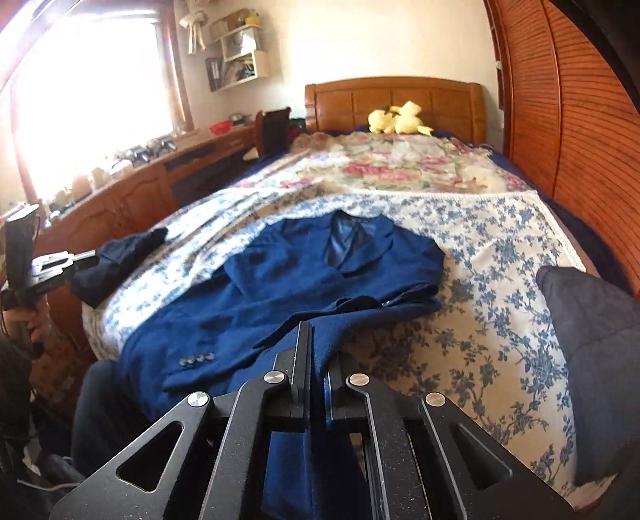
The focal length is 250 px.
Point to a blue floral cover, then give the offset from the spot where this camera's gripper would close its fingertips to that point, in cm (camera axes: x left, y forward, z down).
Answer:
(500, 248), offset (-41.8, 30.5, -7.4)

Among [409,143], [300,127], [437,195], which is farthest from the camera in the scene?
[300,127]

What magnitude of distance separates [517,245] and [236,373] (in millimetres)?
615

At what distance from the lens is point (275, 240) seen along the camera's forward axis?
57.5 cm

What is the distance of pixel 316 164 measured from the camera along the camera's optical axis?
1.223 metres

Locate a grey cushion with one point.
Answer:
(592, 352)

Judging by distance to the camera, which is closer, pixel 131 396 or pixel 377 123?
pixel 131 396

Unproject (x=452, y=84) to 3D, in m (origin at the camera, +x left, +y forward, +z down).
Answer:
(-1.034, 1.243, -1.348)

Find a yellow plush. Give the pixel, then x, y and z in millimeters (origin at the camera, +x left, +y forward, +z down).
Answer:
[398, 118], at (-594, 1429, -1026)

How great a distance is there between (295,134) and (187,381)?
183.4 cm

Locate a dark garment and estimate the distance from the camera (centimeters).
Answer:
(116, 268), 53.7 centimeters

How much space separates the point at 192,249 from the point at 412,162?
3.506 ft

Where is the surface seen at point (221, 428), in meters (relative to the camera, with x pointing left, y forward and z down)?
(0.030, 0.063, 0.053)

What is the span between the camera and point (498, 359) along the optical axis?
9.78 inches

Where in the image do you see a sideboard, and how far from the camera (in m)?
[140,192], 1.085 m

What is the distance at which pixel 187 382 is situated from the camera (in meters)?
0.279

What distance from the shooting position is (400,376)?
273mm

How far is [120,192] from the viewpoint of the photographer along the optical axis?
0.962m

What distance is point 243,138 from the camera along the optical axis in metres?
1.797

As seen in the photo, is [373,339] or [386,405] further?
[373,339]

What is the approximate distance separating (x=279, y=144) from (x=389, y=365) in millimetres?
1640

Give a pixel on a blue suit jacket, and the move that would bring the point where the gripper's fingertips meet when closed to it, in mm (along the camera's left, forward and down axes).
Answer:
(304,280), offset (17, 317, -9)

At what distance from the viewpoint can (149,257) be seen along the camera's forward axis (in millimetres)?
638
